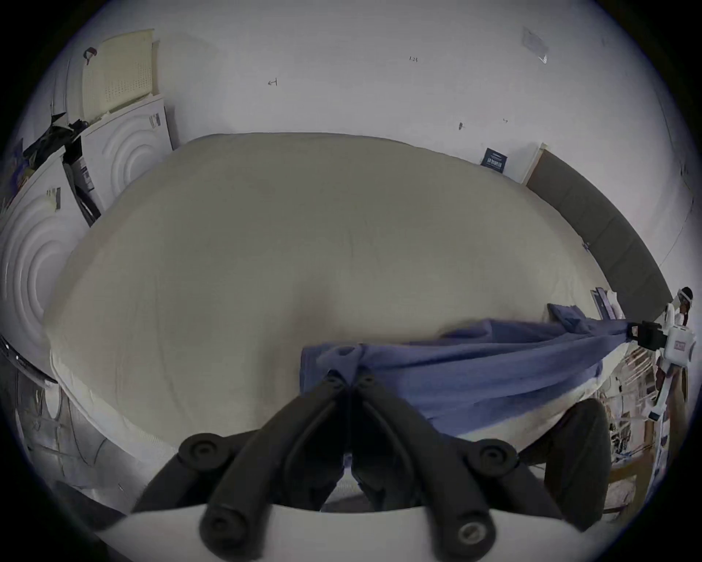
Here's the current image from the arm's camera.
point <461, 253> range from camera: 373 mm.
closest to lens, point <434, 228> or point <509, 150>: Point <434, 228>.
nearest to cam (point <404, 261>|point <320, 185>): Point <404, 261>.
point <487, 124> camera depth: 768 mm.
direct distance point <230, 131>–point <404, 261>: 1165 mm.
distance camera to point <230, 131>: 799 mm.
